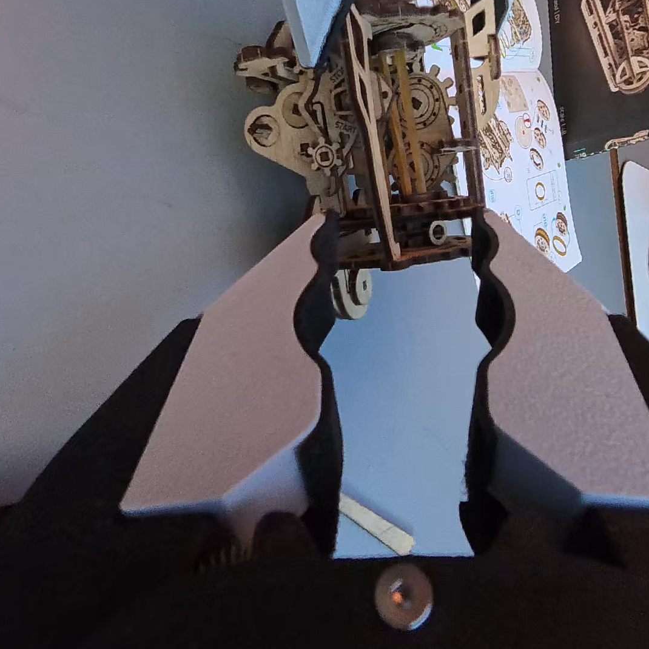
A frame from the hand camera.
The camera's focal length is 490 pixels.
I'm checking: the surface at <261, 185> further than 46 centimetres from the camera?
no
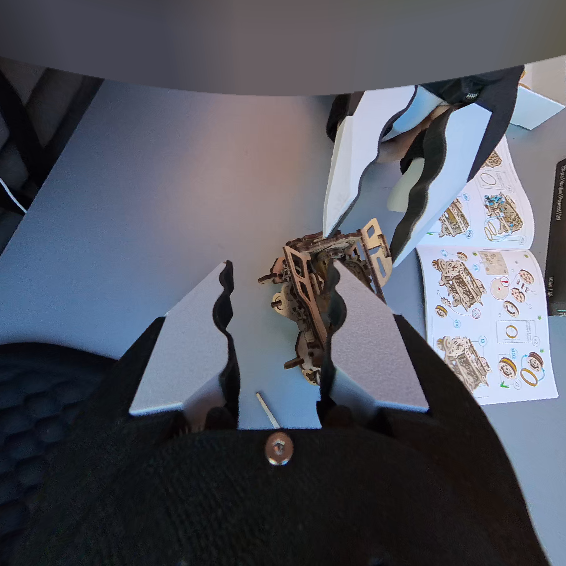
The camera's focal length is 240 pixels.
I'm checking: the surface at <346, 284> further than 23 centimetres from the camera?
no
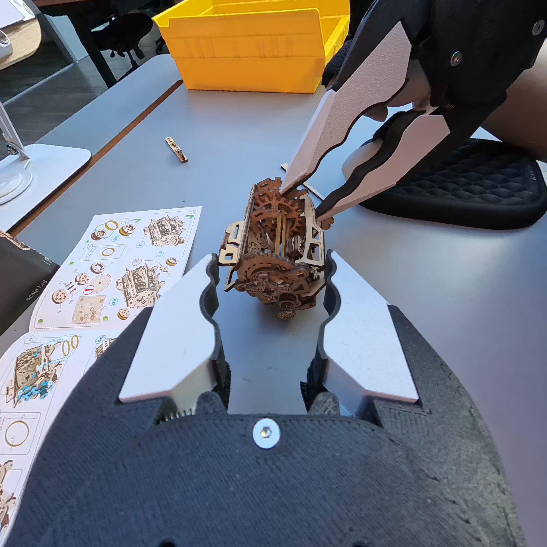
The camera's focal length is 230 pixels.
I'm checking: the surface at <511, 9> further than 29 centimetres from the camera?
no
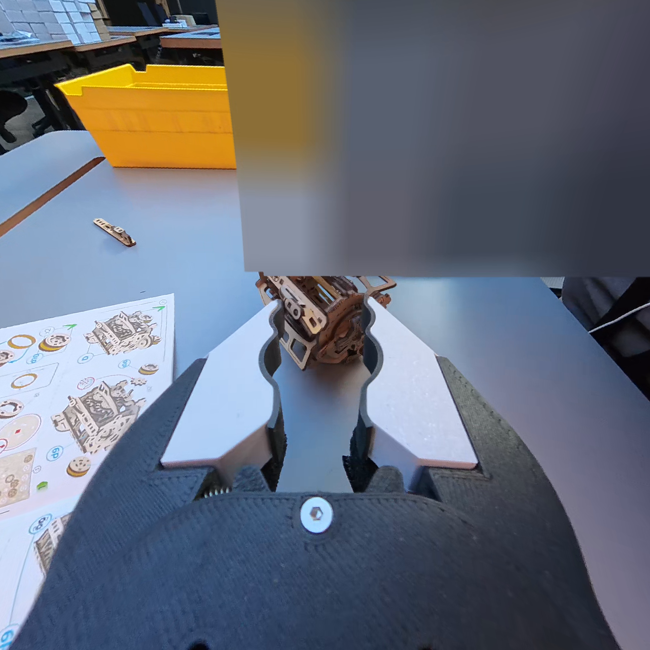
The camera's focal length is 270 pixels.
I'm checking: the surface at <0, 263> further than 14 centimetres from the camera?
yes
